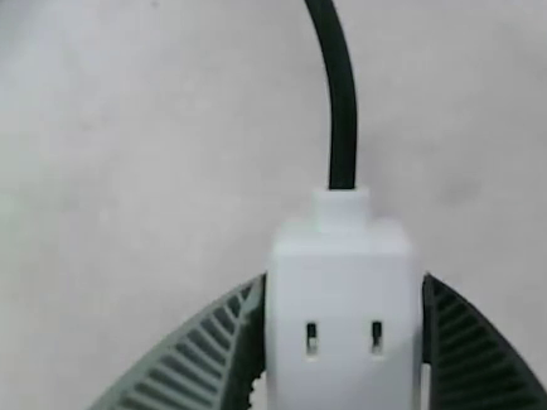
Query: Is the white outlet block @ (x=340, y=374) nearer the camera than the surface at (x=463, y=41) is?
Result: yes
